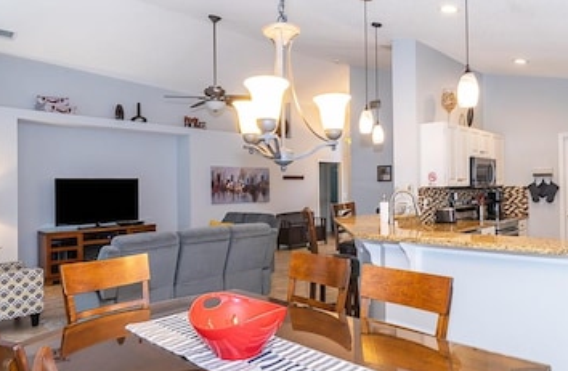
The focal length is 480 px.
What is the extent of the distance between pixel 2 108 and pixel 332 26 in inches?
173

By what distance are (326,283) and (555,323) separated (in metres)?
1.26

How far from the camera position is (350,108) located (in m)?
7.95

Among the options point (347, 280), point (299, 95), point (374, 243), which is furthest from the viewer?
point (299, 95)

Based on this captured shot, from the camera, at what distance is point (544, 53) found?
4.78 m

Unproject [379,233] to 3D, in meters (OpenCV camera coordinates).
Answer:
(0.66, 0.34, 3.31)

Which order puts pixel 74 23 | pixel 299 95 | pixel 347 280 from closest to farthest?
pixel 347 280 < pixel 74 23 < pixel 299 95

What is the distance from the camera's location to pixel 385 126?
750 centimetres

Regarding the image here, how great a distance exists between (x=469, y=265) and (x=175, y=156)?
667 cm

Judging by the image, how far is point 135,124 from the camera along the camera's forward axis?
7.68 meters

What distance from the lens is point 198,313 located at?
5.51ft

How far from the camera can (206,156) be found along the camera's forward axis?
8704 mm

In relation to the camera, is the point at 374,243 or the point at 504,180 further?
the point at 504,180

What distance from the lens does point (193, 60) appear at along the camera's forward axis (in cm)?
735

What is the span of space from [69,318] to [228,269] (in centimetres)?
277

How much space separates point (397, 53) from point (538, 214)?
9.64 feet

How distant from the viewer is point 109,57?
6.74 metres

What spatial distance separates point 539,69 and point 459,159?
1.59 m

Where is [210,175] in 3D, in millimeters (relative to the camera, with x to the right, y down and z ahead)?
(-1301, -166, 8766)

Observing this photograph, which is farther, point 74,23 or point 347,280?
point 74,23

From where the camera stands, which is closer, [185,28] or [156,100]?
[185,28]

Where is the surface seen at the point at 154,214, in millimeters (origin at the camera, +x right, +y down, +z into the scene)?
(-2222, 508, 8442)

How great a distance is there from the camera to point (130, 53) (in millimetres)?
6770
